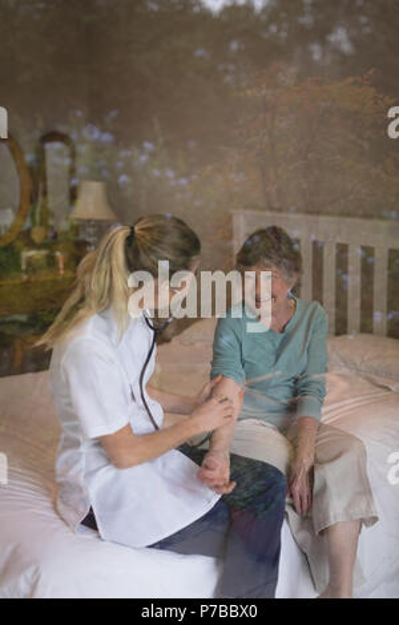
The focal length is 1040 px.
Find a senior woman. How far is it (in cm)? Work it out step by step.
Position in the image: (293, 410)
Edge pixels: (248, 240), (343, 596)
Apparent span = √((343 − 248)² + (596 − 240)²) = 368 px
True span ≈ 113.2 cm
Distance = focal length × true span ÷ apparent span = 1040 × 113.2 ÷ 368 = 319.9 cm
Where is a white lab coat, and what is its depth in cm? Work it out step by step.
Position in the image: (104, 412)
Edge pixels: (83, 325), (146, 545)
Apparent span = √((146 − 83)² + (545 − 325)²) = 229 px
True span ≈ 67.7 cm
Distance = focal length × true span ÷ apparent span = 1040 × 67.7 ÷ 229 = 307.5 cm
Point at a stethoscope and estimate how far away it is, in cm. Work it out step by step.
Position in the image: (146, 362)
Edge pixels: (145, 310), (190, 446)
Apparent span = √((190 − 145)² + (446 − 310)²) = 143 px
True span ≈ 43.0 cm
Distance = focal length × true span ÷ apparent span = 1040 × 43.0 ÷ 143 = 312.7 cm
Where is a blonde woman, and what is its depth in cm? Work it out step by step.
Position in the image: (137, 435)
Edge pixels: (87, 257), (220, 595)
Apparent span = √((220 − 87)² + (595 − 257)²) = 363 px
True span ≈ 106.7 cm
Distance = focal length × true span ÷ apparent span = 1040 × 106.7 ÷ 363 = 305.7 cm
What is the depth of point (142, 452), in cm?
303.2
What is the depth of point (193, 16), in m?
3.601
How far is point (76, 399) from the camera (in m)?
2.971
